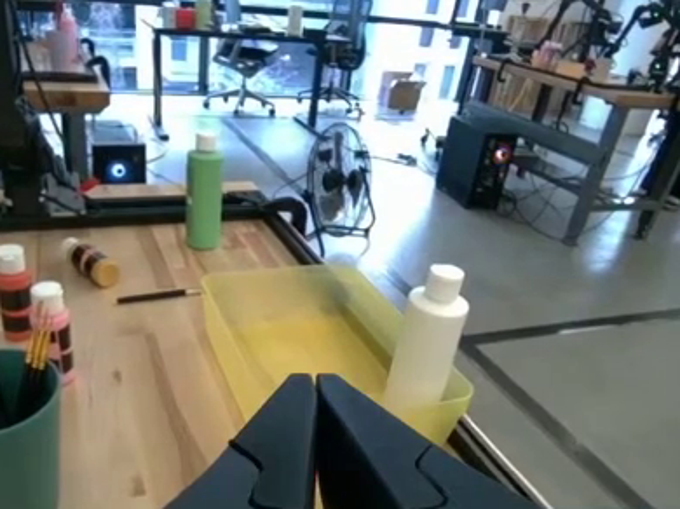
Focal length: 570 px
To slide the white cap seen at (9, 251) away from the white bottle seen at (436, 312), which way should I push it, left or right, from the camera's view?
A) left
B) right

A)

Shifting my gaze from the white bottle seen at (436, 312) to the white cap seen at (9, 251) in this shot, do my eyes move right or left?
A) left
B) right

A)

